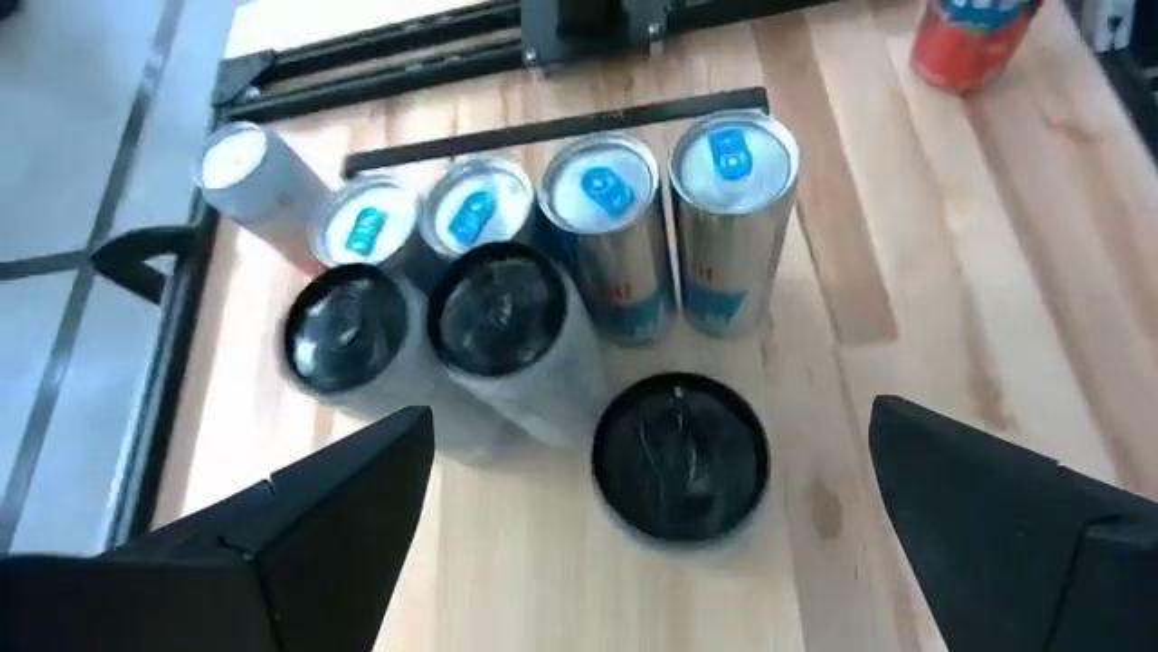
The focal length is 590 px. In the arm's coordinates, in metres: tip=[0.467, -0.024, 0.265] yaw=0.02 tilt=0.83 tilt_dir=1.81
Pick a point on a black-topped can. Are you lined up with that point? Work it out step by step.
Black-topped can: at (683, 451)
Spot straight below the gripper: (674, 501)
Gap right in the image ≈ 0.003 m
Gap up in the image ≈ 0.014 m
Image right, in the arm's axes = (cos(yaw), sin(yaw)) = (cos(0.02), sin(0.02)) = (1.000, 0.020)
Image up, in the arm's axes = (-sin(yaw), cos(yaw)) = (-0.020, 1.000)
Move = gap right × image right + gap up × image up = 0.003 × (1.000, 0.020) + 0.014 × (-0.020, 1.000) = (0.003, 0.014) m
New position = tip + move = (0.467, -0.024) + (0.003, 0.014) = (0.470, -0.010) m
Length of the move = √(0.003² + 0.014²) = 0.014 m
Lined up (within 0.02 m)? 0.014 < 0.02, so yes
